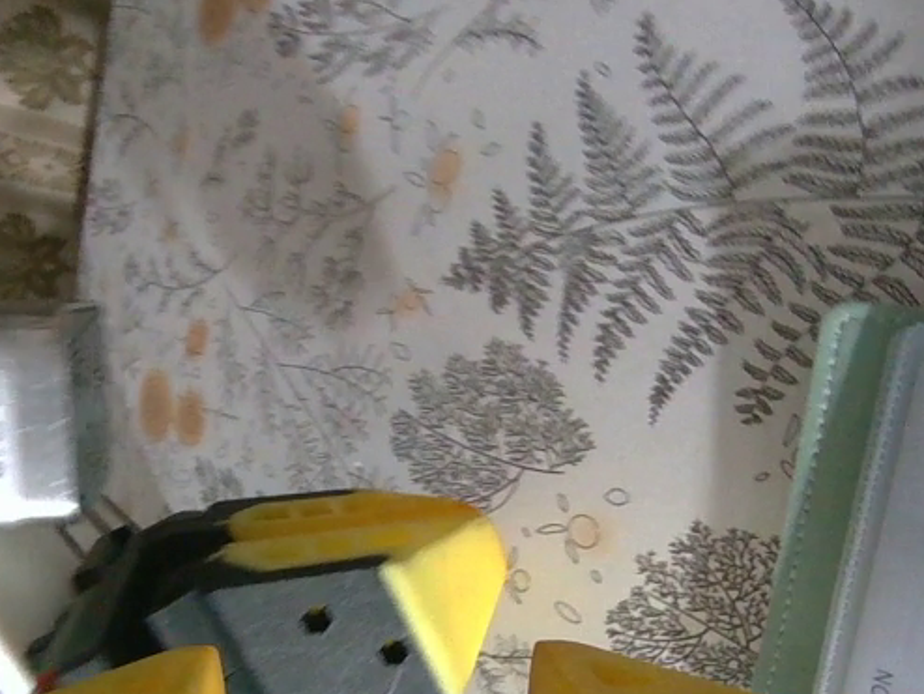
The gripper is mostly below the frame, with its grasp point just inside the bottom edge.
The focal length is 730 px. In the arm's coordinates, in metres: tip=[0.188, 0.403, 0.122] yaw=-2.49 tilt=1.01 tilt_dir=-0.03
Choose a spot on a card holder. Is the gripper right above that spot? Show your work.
Card holder: pixel (868, 498)
Where the gripper would land: (747, 597)
Gap right in the picture ≈ 0.028 m
Gap up in the picture ≈ 0.022 m
Picture right, in the arm's axes = (cos(yaw), sin(yaw)) = (cos(-2.49), sin(-2.49)) = (-0.795, -0.606)
Picture up, in the arm's axes = (-sin(yaw), cos(yaw)) = (0.606, -0.795)
Move = gap right × picture right + gap up × picture up = 0.028 × (-0.795, -0.606) + 0.022 × (0.606, -0.795) = (-0.009, -0.034) m
Goal = tip + move = (0.188, 0.403) + (-0.009, -0.034) = (0.179, 0.369) m
Distance to move = √((-0.009)² + (-0.034)²) = 0.035 m
Lined up (within 0.02 m)? 0.035 ≥ 0.02, so no
